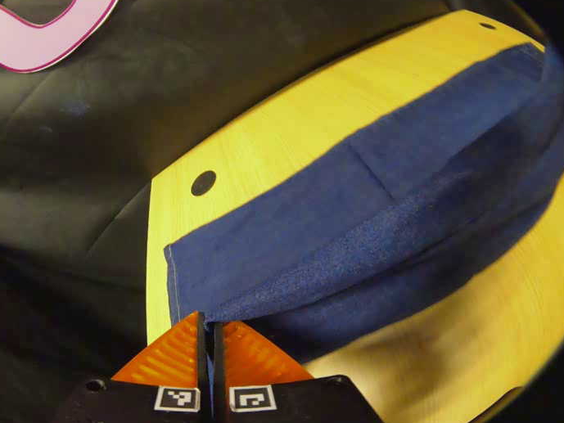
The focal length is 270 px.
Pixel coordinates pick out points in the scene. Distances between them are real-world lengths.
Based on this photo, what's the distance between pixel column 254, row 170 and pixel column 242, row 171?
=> About 2.5 centimetres.
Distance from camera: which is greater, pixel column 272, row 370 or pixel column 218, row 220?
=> Pixel column 218, row 220.
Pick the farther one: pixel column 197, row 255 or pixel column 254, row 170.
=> Pixel column 254, row 170.
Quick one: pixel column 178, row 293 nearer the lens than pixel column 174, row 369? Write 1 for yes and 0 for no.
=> 0
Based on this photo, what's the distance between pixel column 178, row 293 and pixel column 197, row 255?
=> About 6.6 centimetres.
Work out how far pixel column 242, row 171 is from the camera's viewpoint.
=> About 42.0 centimetres.
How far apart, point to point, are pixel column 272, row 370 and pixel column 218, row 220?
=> About 30.4 centimetres.
